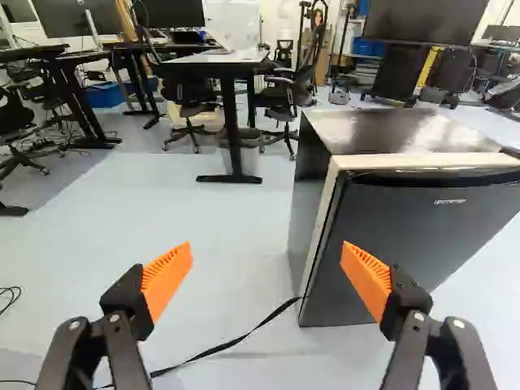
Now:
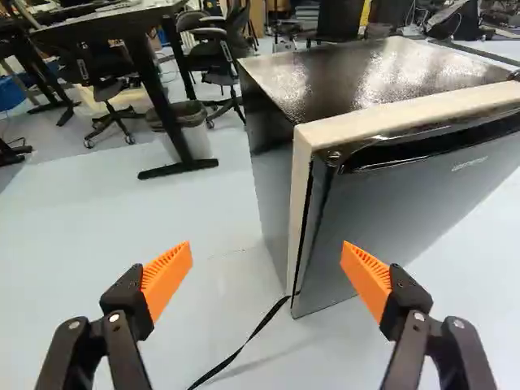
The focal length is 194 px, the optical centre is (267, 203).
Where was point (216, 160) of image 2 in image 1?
[260, 178]
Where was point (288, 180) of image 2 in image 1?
[320, 191]
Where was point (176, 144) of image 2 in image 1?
[233, 159]
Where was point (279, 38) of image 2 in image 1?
[337, 88]
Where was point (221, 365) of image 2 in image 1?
[228, 344]
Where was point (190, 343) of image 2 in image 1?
[207, 319]
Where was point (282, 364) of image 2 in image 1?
[280, 362]
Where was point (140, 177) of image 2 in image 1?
[197, 180]
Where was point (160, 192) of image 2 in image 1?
[210, 194]
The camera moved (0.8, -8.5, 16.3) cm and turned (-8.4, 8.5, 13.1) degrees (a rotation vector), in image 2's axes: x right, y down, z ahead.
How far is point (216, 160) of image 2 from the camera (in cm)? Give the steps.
Match in image 1: (260, 178)
Lens distortion: small
Without the rotation = (260, 178) rotated by (8.4, -8.5, -13.1) degrees = (221, 154)
Shift in y = 154 - 160 = -6 px, too small to triangulate
Estimated depth ≈ 142.3 cm
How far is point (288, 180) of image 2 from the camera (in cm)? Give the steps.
Match in image 1: (320, 191)
Lens distortion: small
Without the rotation = (320, 191) rotated by (8.4, -8.5, -13.1) degrees = (284, 154)
Shift in y = 154 - 180 = -26 px
Pixels from centre = 154 - 203 = -49 px
Depth = (focal length × move down - pixels from centre × move ahead) / shift = (194 × (-8.5) - (-49) × 16.3) / (-26) = (-1649 - (-798.7)) / (-26) = -850.3 / (-26) = 32.7 cm
